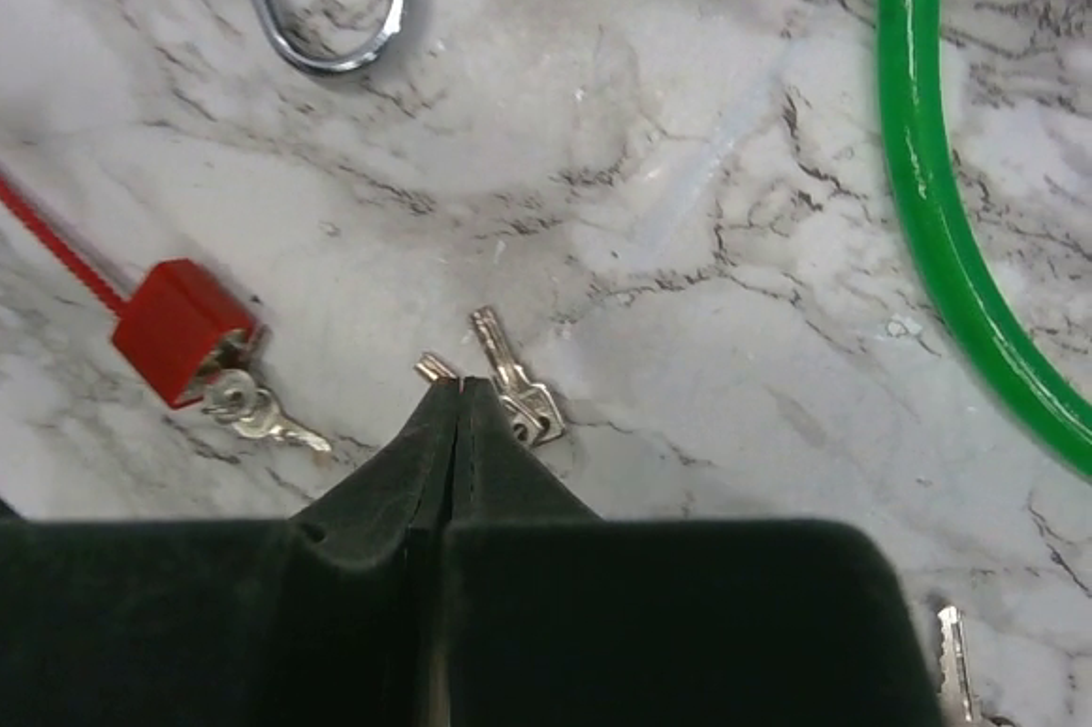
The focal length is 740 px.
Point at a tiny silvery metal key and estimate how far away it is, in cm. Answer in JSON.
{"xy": [955, 694], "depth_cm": 18.0}
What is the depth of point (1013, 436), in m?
0.17
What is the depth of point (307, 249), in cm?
21.8
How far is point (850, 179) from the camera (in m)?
0.18
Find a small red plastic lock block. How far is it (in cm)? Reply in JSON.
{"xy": [181, 321], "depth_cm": 21.0}
